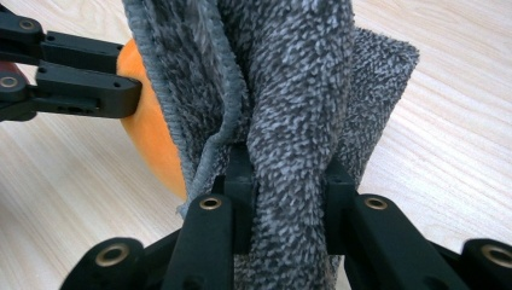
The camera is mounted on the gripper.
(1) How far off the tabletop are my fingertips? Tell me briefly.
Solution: The tips are 8.4 centimetres up.
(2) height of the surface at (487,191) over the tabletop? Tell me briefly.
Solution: Its height is 0.0 centimetres.
